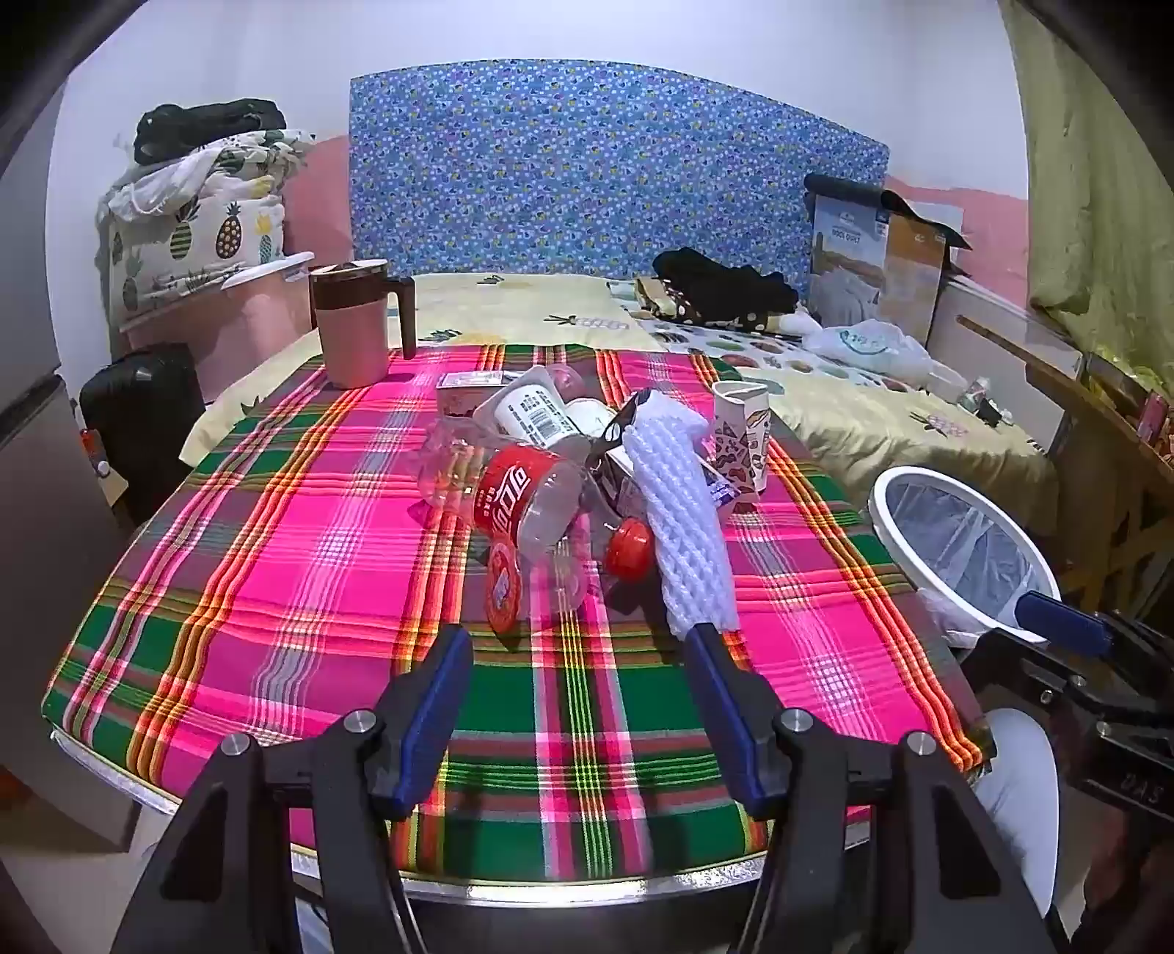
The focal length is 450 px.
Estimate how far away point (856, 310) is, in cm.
112.6
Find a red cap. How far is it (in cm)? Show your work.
Position in the image: (629, 551)
Opposite edges: (622, 579), (641, 521)
Apparent size = √((641 - 622)² + (579 - 521)²) = 61 px
Real size ≈ 2.9 cm
Depth = focal length × real size / apparent size = 450 × 2.9 / 61 = 21.4 cm
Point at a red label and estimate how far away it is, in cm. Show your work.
Position in the image: (507, 485)
Opposite edges: (486, 533), (531, 446)
Apparent size = √((531 - 486)² + (533 - 446)²) = 98 px
Real size ≈ 5.2 cm
Depth = focal length × real size / apparent size = 450 × 5.2 / 98 = 23.9 cm
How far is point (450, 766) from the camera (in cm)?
15.6
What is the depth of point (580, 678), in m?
0.198
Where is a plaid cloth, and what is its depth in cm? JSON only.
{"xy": [299, 571], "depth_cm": 22.9}
